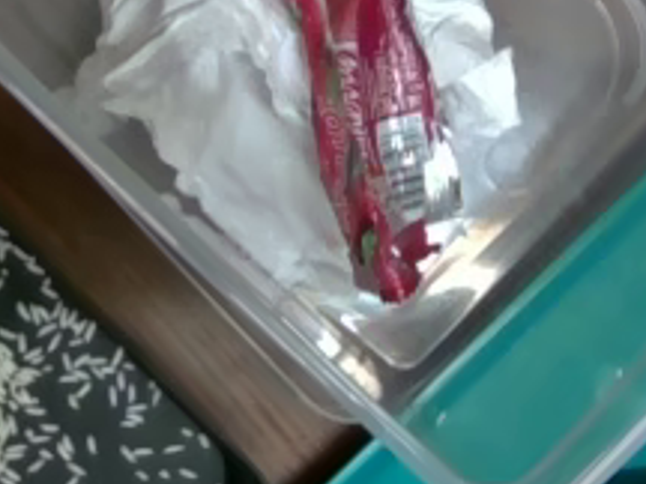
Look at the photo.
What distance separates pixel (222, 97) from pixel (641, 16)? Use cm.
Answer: 16.1 centimetres
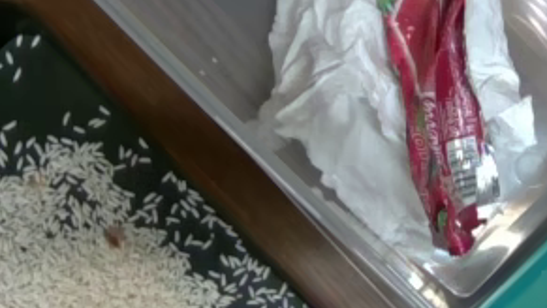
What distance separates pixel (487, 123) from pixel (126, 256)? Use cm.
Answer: 19.4 centimetres
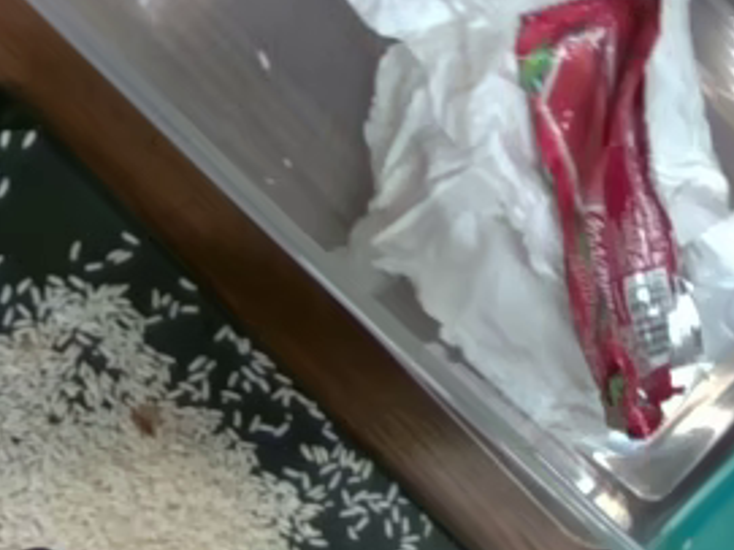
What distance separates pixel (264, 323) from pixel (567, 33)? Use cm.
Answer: 14.7 centimetres
